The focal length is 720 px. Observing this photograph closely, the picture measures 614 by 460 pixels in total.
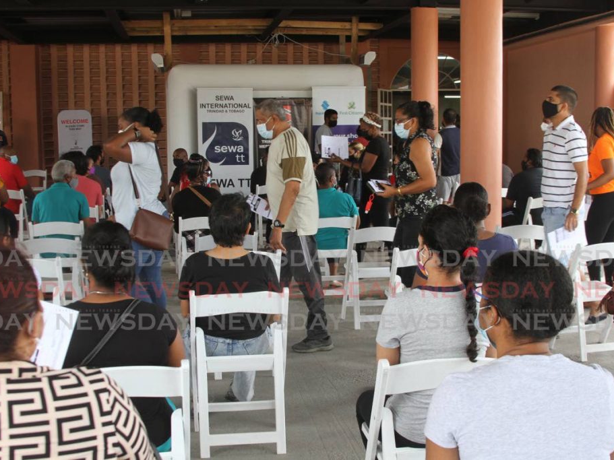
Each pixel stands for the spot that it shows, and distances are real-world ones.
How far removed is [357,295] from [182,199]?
2.02 metres

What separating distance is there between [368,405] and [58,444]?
60.0 inches

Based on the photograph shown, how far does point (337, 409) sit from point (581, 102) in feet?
33.8

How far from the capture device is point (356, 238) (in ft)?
18.4

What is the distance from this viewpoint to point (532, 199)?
290 inches

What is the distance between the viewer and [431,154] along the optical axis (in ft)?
15.1

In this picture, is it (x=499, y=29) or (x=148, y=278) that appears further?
(x=499, y=29)

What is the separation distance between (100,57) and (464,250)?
12622 mm

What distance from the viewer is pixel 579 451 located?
1581mm

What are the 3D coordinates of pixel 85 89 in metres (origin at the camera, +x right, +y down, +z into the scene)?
(-4.29, -2.71, 13.93)

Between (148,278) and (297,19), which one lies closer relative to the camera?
(148,278)

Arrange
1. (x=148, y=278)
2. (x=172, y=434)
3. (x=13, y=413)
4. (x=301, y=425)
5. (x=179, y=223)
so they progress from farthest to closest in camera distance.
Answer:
(x=179, y=223)
(x=148, y=278)
(x=301, y=425)
(x=172, y=434)
(x=13, y=413)

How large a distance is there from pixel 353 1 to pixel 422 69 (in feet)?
4.81

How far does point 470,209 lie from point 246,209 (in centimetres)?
114

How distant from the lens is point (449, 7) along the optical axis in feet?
37.0

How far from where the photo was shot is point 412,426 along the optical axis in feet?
7.76

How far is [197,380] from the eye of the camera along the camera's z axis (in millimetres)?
3164

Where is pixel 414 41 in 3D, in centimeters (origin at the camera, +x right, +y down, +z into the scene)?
(165, -290, 1109)

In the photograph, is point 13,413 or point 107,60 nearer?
point 13,413

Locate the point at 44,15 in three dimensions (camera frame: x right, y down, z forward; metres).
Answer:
(-4.37, -3.59, 12.02)

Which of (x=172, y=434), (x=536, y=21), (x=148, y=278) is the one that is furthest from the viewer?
(x=536, y=21)

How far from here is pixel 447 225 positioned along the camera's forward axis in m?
2.70

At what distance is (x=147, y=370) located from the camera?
2090 millimetres
